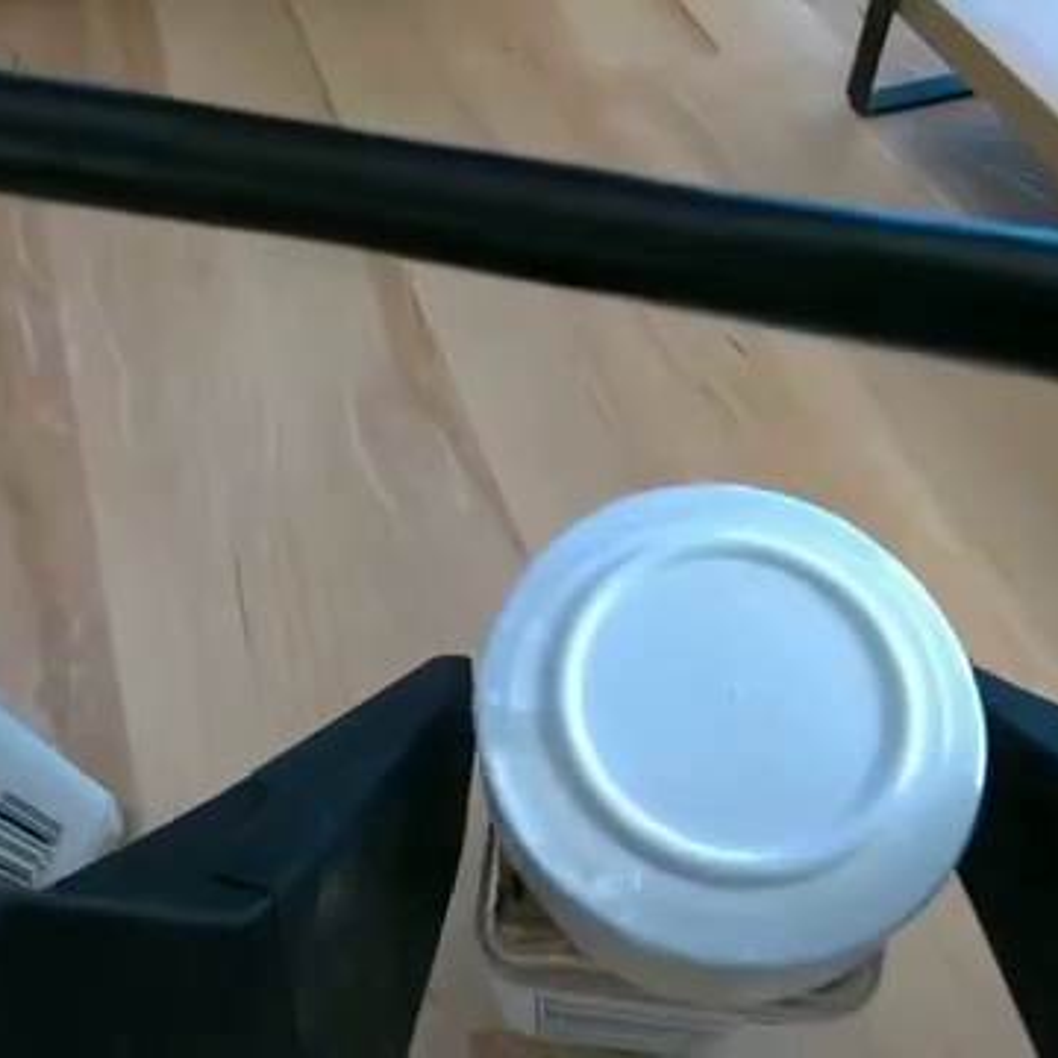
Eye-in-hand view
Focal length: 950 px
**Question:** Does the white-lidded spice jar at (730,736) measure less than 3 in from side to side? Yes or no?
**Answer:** yes

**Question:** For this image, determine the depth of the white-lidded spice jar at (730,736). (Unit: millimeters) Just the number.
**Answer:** 81

